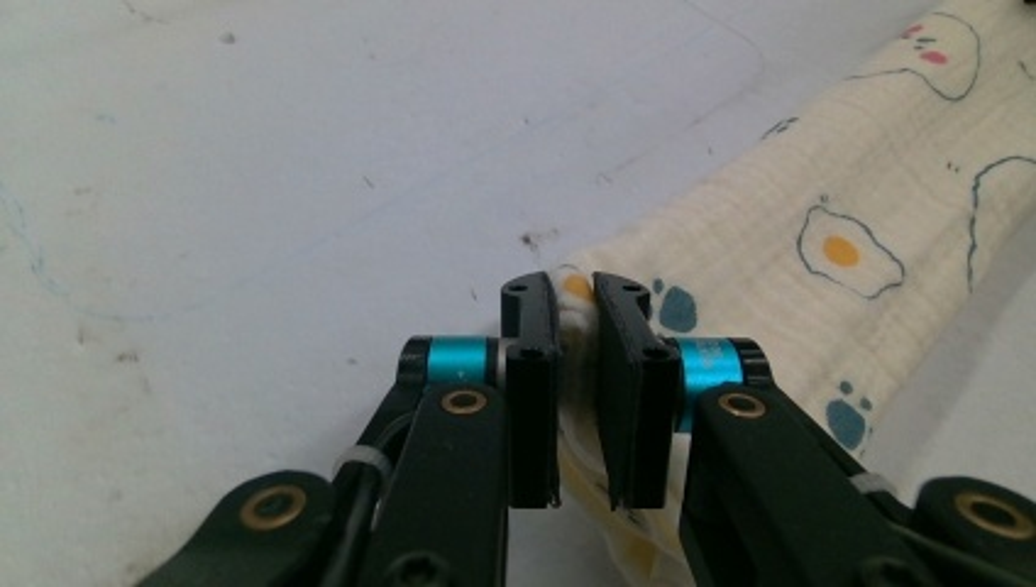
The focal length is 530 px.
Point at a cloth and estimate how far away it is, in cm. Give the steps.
Position in the image: (817, 255)
Opposite edges: (738, 161), (897, 387)
Span in pixels = √((897 − 738)² + (387 − 161)²) = 276 px
True span ≈ 8.0 cm
Depth = focal length × true span ÷ span in pixels = 530 × 8.0 ÷ 276 = 15.4 cm
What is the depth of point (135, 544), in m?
0.114
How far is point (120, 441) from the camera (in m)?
0.126
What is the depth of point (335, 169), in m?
0.181
